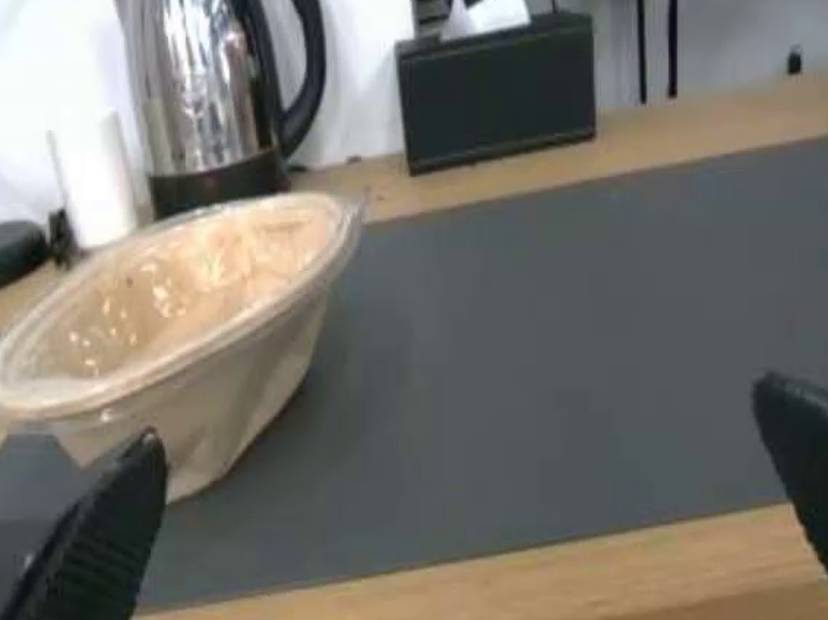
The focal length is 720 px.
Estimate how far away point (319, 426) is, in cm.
35.2
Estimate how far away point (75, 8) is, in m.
0.817
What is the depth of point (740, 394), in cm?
30.9
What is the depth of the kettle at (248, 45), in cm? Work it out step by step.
Actual size ≈ 19.9 cm
Opposite edges: (129, 63), (323, 35)
Size in the image = √((323 - 129)² + (63 - 35)²) = 196 px
Depth = focal length · actual size / size in the image = 720 · 19.9 / 196 = 73.1 cm
